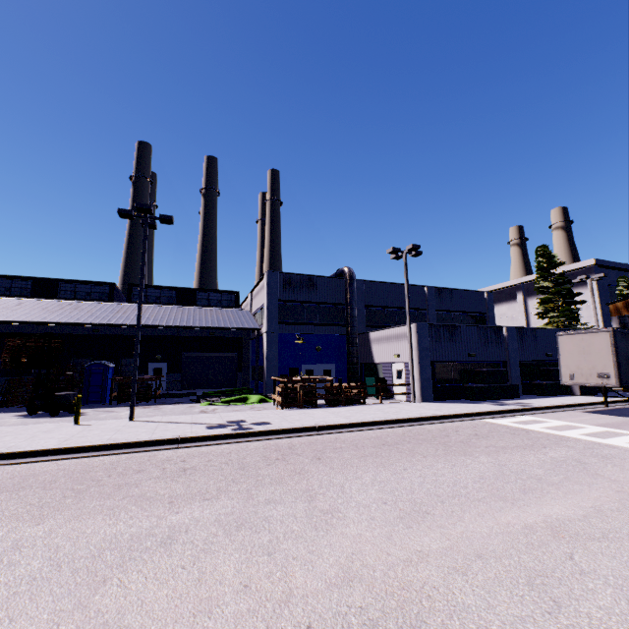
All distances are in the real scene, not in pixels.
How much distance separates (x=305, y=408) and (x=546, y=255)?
29411mm

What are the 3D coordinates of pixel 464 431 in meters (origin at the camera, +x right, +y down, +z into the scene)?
(5.83, 4.57, 12.24)

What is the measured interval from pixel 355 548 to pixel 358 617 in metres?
1.26

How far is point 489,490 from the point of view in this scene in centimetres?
657

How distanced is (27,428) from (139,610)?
1354cm

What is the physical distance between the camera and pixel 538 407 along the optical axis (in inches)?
666

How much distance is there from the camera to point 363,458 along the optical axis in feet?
29.4

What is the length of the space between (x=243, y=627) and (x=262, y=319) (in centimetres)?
2513

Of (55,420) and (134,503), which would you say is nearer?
(134,503)

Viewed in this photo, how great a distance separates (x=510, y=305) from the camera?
53188mm

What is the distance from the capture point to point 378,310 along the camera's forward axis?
29.2m

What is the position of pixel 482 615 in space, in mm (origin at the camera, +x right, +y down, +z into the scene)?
(1775, 3191, 3332)

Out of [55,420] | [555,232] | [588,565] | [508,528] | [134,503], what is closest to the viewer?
[588,565]

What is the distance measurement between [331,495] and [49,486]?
21.1 ft

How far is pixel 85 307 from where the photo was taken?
84.3ft

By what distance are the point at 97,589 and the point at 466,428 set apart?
12844mm

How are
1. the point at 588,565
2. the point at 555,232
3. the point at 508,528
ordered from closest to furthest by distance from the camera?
the point at 588,565, the point at 508,528, the point at 555,232

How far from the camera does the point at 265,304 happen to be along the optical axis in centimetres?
2539

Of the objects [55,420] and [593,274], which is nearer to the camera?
[55,420]

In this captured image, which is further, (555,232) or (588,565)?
(555,232)

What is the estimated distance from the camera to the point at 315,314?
26.9 m

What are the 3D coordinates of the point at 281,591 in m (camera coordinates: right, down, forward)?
(-0.39, 3.28, 3.73)

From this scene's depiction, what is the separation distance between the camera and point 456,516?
216 inches
